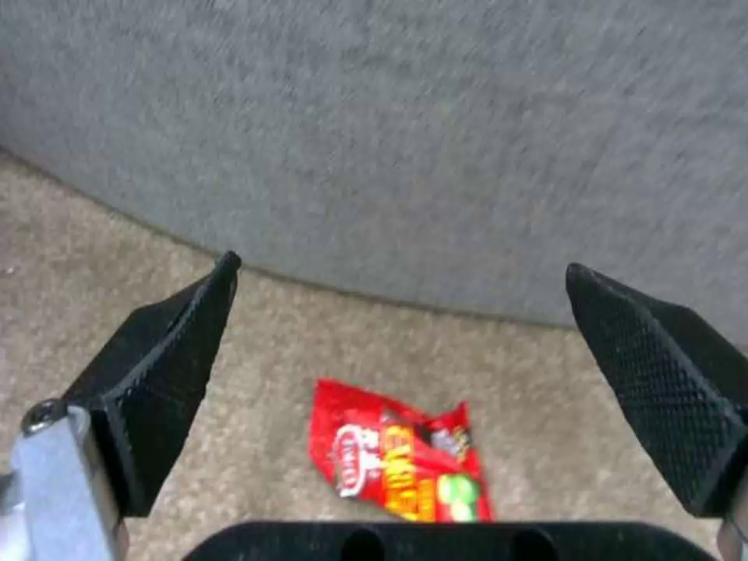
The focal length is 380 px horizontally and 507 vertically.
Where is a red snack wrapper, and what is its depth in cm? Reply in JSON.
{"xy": [401, 458], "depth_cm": 15.4}
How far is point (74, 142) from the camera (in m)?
0.20
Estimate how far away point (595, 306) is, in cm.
10.8
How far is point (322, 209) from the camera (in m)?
0.17
